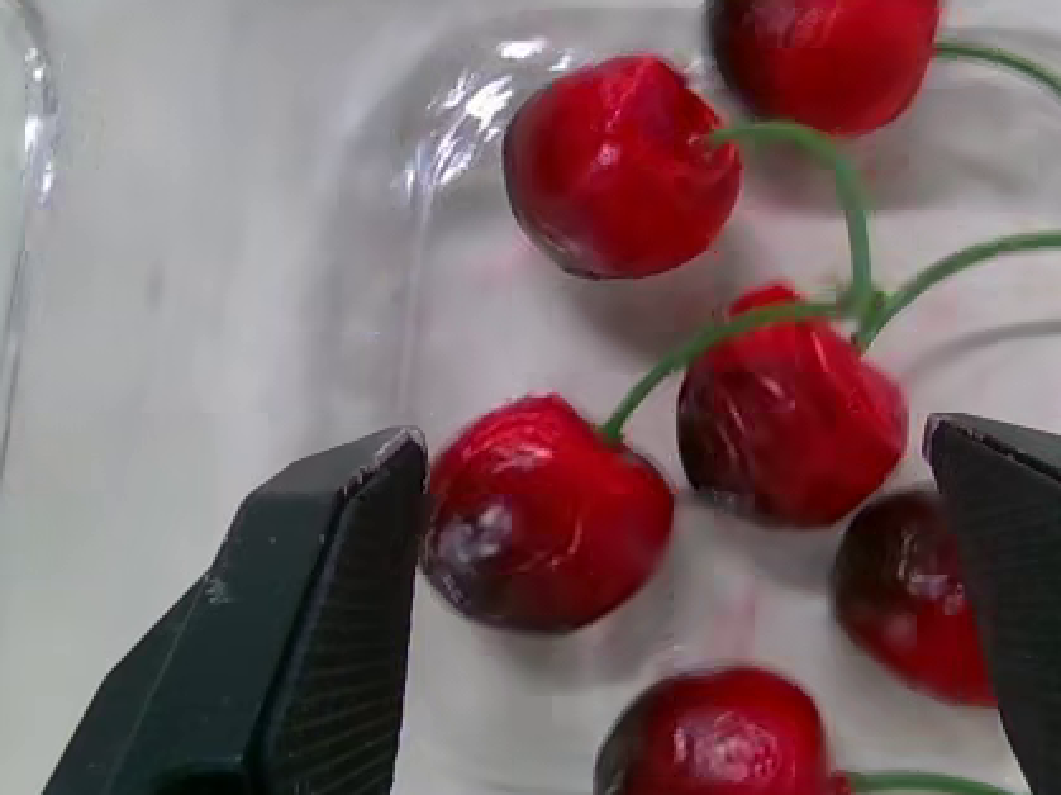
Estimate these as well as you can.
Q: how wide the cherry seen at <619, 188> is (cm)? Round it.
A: 3 cm
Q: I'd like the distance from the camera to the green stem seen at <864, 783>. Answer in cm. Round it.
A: 13 cm
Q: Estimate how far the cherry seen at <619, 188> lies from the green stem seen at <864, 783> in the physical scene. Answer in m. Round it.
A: 0.08 m
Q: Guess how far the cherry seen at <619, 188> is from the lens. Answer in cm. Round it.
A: 12 cm
